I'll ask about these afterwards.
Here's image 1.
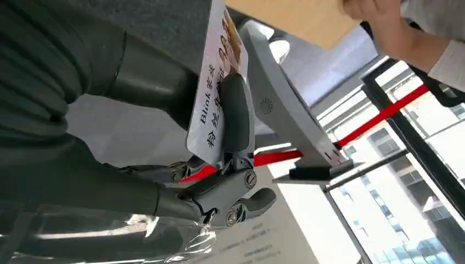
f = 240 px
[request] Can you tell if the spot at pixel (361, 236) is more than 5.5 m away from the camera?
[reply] No
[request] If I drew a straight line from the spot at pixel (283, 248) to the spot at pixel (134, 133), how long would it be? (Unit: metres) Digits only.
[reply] 2.31
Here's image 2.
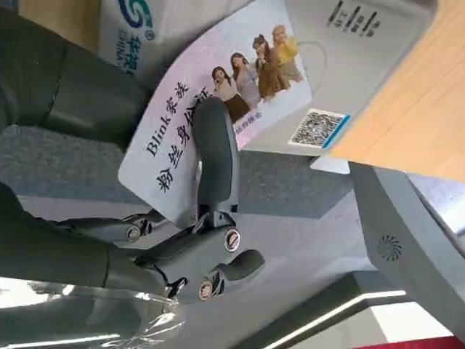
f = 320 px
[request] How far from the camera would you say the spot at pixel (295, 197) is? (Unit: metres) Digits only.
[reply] 1.63
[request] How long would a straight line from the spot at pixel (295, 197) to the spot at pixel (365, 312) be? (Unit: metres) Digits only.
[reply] 1.94
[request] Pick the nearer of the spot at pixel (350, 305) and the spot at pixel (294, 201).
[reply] spot at pixel (294, 201)
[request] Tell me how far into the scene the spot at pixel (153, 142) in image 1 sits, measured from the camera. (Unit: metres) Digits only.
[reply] 2.37
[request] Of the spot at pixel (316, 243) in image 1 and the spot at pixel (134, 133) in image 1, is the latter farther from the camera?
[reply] No
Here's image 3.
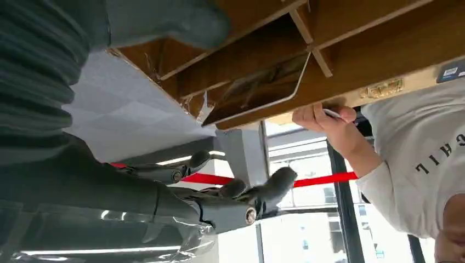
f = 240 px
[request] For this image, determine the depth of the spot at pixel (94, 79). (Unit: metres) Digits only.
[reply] 1.85
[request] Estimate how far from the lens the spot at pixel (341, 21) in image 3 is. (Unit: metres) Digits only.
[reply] 0.12
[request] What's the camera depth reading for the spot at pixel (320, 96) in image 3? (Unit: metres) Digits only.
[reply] 0.15
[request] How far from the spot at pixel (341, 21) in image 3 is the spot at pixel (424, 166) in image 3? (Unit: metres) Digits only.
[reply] 0.75
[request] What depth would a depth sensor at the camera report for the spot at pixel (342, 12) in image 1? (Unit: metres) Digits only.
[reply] 0.51
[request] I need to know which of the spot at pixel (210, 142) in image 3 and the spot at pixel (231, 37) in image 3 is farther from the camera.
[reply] spot at pixel (210, 142) in image 3
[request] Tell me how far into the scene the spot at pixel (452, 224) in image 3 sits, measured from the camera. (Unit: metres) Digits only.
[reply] 0.61
